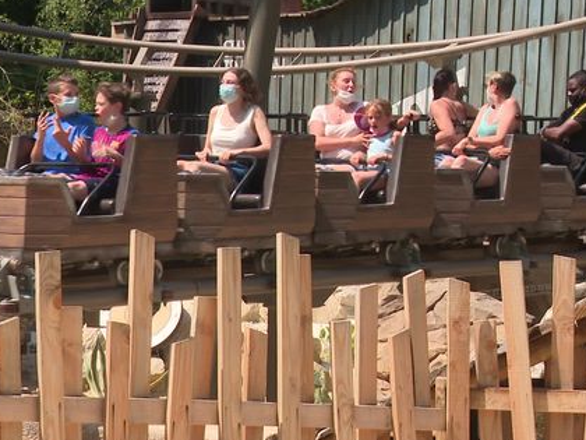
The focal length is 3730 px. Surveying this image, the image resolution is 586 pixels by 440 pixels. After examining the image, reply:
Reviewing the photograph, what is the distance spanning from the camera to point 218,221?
1555 cm

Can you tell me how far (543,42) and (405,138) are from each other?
14.5 meters

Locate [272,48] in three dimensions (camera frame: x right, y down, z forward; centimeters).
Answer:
(-9, -80, 1742)

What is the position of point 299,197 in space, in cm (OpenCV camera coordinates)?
(3, -10, 1630)

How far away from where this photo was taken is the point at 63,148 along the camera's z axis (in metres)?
15.8

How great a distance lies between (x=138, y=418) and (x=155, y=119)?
19666 mm

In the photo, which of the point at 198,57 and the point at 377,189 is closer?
the point at 377,189

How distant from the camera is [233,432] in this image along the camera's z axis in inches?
417

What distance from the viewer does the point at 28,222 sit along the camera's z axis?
14.0m

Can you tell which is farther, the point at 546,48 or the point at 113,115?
the point at 546,48

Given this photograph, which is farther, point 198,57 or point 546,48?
point 198,57

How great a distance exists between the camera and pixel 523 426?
10.7 metres

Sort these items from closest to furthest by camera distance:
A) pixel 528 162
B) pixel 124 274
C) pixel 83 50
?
pixel 124 274, pixel 528 162, pixel 83 50

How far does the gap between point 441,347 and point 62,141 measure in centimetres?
328

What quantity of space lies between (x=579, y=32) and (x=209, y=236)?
1583 centimetres

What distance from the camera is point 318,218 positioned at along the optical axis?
54.5 ft

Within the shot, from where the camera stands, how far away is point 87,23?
4625cm

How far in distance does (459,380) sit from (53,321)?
123cm

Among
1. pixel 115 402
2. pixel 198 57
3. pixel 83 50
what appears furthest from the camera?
pixel 83 50

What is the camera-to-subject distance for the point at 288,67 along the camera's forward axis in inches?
835

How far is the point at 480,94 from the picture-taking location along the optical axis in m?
32.6

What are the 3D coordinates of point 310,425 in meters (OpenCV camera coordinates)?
(0.05, 0.59, 10.72)

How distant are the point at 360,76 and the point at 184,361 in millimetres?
24471
